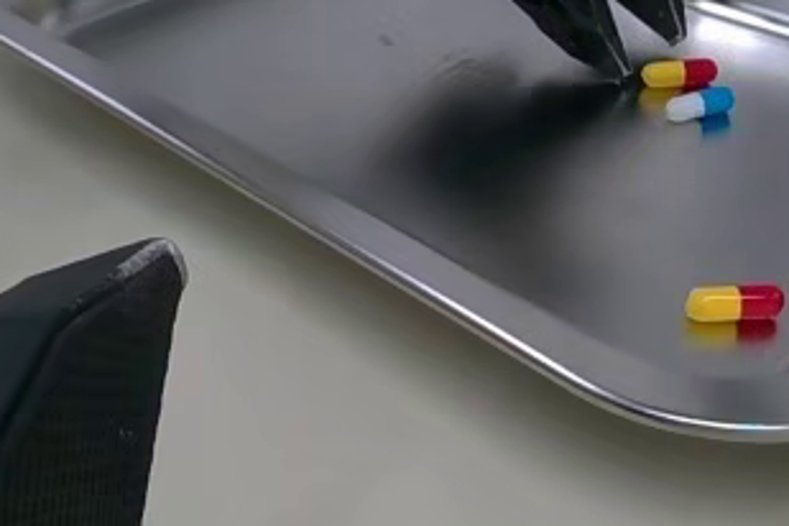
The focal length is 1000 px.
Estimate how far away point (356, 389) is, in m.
0.199
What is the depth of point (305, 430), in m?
0.191
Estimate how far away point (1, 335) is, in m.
0.072
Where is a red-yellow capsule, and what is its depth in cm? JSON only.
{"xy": [713, 305], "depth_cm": 20.9}
